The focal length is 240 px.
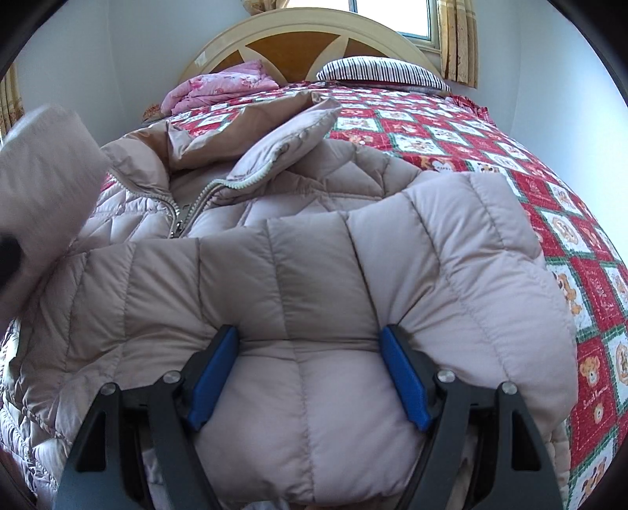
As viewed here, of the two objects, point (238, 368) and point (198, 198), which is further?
point (198, 198)

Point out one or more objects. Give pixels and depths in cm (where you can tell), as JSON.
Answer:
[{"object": "folded pink blanket", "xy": [223, 88], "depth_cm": 74.1}, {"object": "red patchwork quilt", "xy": [490, 156], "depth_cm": 26.4}, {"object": "rounded headboard", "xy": [298, 28]}, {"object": "striped pillow", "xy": [385, 70], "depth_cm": 69.4}, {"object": "beige quilted puffer jacket", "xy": [251, 204], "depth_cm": 15.0}]

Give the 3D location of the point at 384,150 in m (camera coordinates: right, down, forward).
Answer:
(0.091, -0.137, 0.246)

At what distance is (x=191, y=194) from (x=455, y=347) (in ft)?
0.657

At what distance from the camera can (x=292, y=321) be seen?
0.096 m

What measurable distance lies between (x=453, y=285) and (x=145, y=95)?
192.3 centimetres

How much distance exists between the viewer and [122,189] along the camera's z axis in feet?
0.627

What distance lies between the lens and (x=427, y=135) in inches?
11.84

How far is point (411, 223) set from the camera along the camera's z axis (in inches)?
4.10

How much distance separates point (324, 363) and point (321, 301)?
2.5cm

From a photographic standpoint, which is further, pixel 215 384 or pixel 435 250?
pixel 435 250

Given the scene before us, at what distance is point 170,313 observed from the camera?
9.2cm

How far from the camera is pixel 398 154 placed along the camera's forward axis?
0.755ft

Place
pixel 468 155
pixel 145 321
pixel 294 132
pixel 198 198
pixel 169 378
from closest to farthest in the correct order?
pixel 169 378
pixel 145 321
pixel 294 132
pixel 198 198
pixel 468 155

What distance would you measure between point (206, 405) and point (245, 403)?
15mm

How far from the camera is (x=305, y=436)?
0.206 ft

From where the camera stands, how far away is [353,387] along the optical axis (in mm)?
78

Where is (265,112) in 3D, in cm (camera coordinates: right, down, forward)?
(-3.2, -12.1, 15.8)
